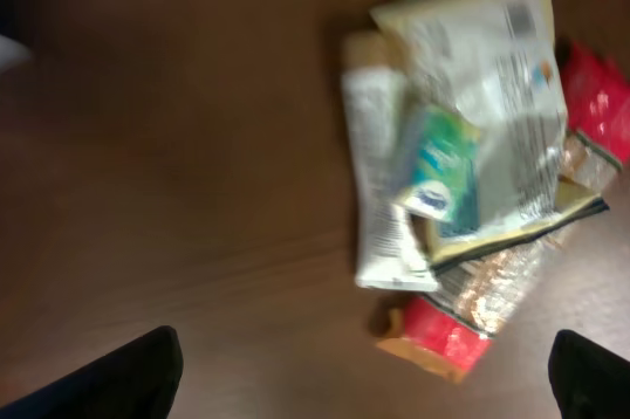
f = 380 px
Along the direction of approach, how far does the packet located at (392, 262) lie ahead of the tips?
20.8 cm
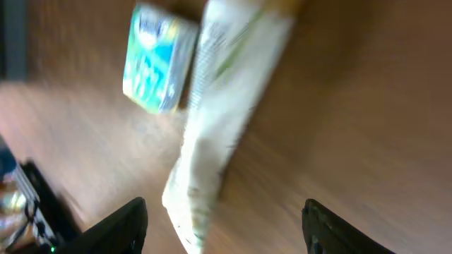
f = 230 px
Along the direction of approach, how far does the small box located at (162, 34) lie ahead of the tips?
10.8 cm
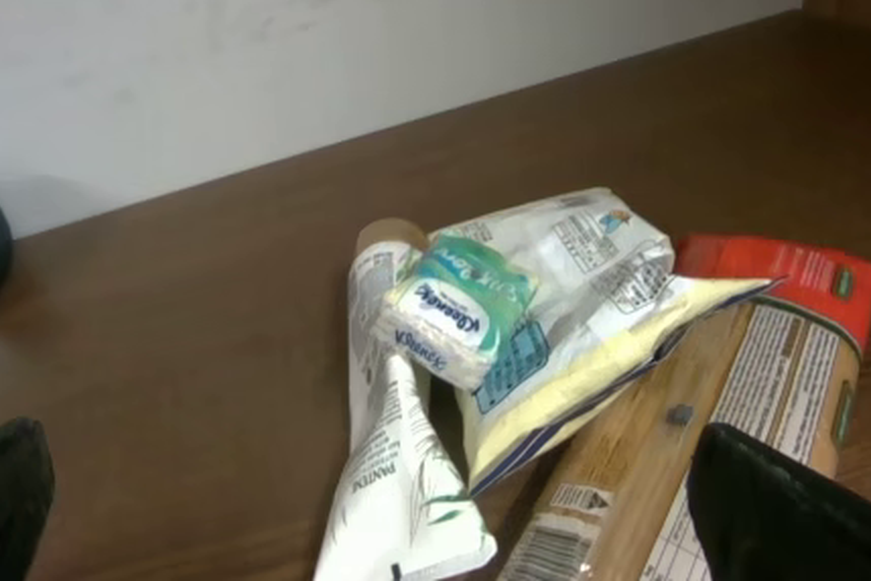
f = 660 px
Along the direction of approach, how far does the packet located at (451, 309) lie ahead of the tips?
15.4 cm
